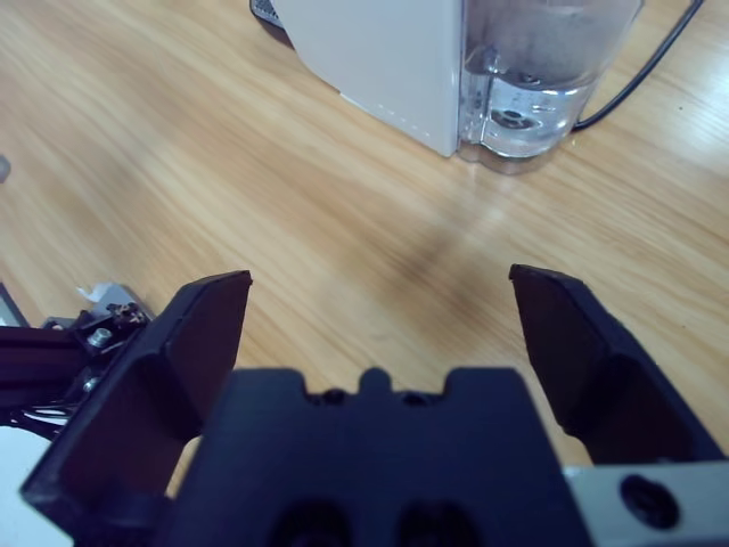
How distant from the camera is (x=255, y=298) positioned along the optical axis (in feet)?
0.984

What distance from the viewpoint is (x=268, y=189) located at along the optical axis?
31.6cm

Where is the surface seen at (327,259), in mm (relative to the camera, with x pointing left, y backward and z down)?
(40, -291, -26)

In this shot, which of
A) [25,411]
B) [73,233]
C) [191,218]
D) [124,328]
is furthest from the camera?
[73,233]

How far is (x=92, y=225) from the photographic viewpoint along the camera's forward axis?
354mm

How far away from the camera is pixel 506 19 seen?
150 millimetres

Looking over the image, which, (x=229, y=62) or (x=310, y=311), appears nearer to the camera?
(x=310, y=311)

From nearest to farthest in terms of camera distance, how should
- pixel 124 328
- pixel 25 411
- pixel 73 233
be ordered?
pixel 25 411, pixel 124 328, pixel 73 233

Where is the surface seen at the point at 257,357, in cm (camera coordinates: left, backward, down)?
(9.9, -28.9, 5.8)

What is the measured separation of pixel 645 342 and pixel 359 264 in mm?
214

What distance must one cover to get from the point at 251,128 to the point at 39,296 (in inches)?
11.46

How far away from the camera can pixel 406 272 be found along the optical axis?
0.902ft

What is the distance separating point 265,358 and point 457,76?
0.248 meters

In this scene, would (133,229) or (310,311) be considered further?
(133,229)

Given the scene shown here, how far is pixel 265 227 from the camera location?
12.19 inches

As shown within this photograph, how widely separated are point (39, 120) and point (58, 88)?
4.7 centimetres

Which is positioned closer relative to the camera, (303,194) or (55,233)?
(303,194)

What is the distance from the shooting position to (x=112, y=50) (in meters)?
0.396

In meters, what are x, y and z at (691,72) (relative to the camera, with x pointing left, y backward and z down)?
(-0.248, -0.252, -0.169)

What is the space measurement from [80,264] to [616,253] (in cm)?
49.3

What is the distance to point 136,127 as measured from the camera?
0.365m

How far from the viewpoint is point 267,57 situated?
1.121ft

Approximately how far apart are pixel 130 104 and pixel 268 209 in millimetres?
228
